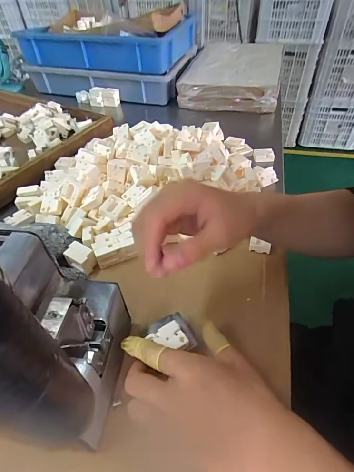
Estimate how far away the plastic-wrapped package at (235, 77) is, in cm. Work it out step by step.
Edges: (176, 82), (279, 81)
Real size ≈ 28.4 cm
Size in the image = √((279 - 176)² + (82 - 81)²) = 103 px
Focal length ≈ 290 px
Depth = focal length · real size / size in the image = 290 · 28.4 / 103 = 80.0 cm
